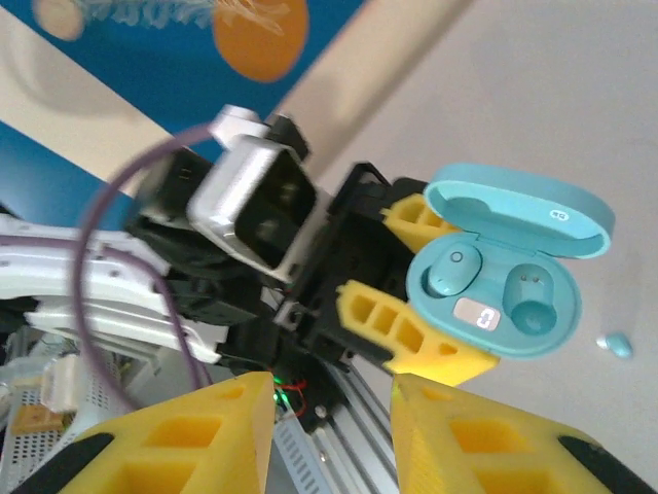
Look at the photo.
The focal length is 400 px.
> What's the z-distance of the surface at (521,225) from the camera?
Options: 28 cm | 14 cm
14 cm
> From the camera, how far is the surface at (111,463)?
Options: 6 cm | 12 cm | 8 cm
6 cm
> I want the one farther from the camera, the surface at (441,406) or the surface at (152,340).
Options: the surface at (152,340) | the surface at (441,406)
the surface at (152,340)
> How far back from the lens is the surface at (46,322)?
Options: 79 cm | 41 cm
41 cm
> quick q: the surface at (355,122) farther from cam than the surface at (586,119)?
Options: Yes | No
Yes
